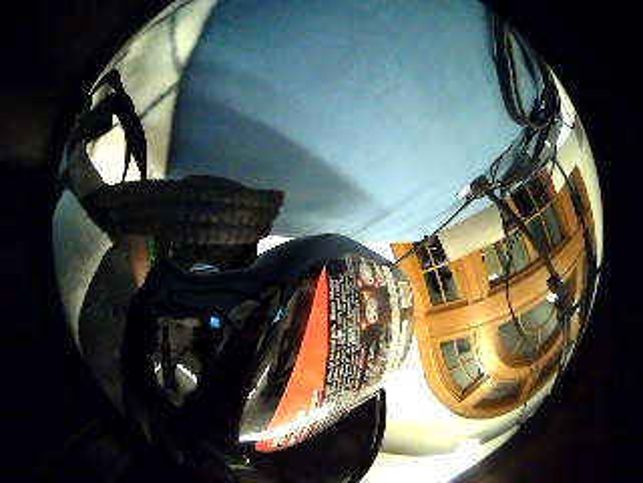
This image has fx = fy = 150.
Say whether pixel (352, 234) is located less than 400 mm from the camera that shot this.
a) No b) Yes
b
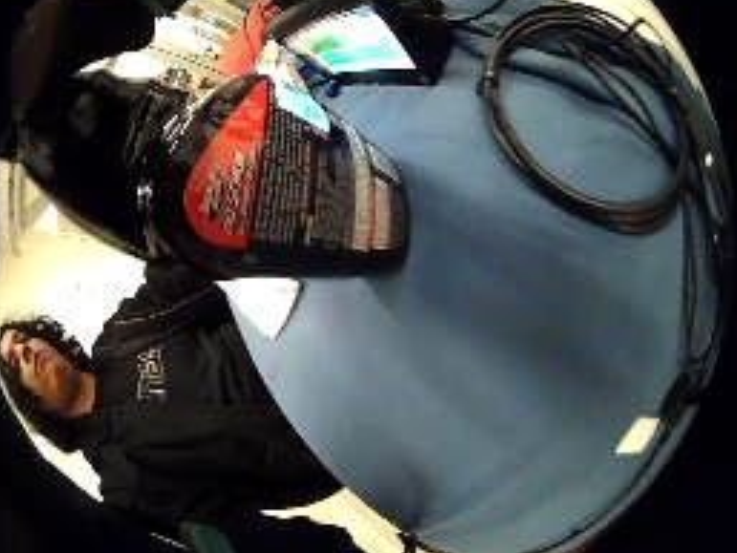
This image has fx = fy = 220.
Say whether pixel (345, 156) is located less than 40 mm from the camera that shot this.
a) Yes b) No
b
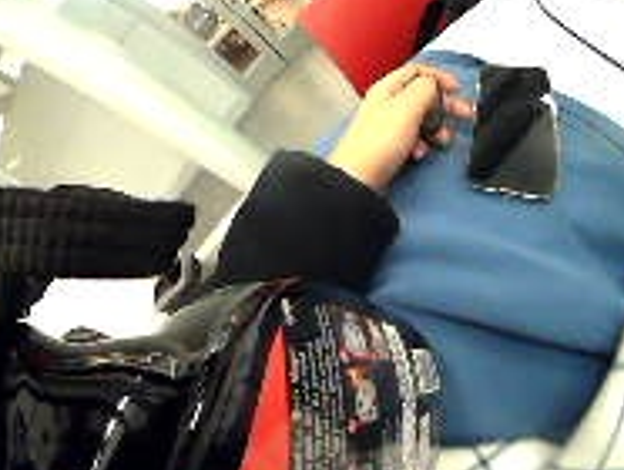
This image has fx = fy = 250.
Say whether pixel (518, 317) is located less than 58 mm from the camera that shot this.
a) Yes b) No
b
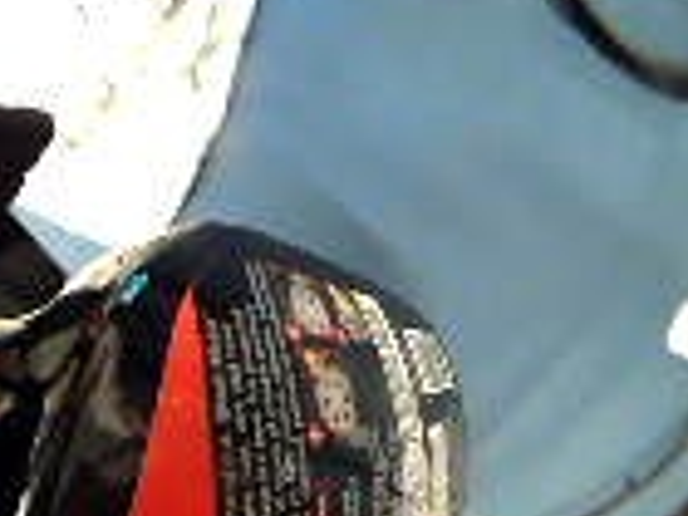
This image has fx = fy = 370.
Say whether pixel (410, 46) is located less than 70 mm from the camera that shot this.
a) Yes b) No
b
